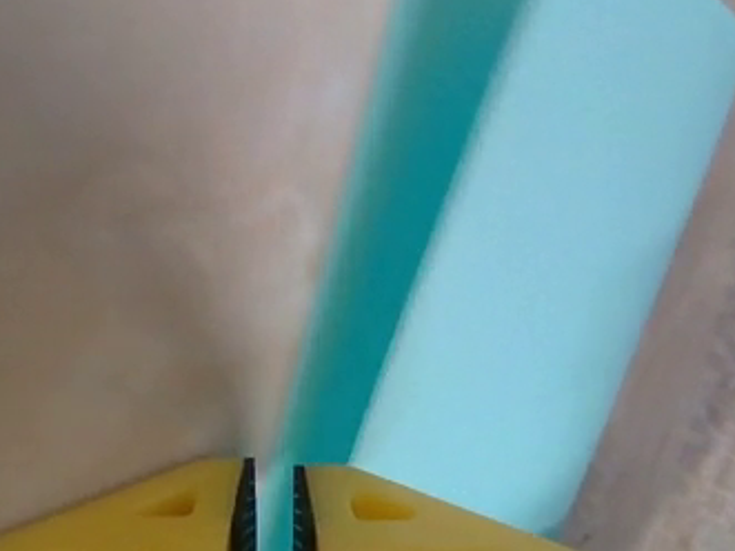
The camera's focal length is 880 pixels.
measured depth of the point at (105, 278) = 7 cm
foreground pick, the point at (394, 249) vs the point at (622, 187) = the point at (394, 249)
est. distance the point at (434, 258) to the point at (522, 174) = 2 cm
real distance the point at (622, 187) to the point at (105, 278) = 11 cm
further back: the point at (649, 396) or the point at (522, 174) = the point at (649, 396)
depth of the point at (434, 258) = 11 cm
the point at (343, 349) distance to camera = 11 cm
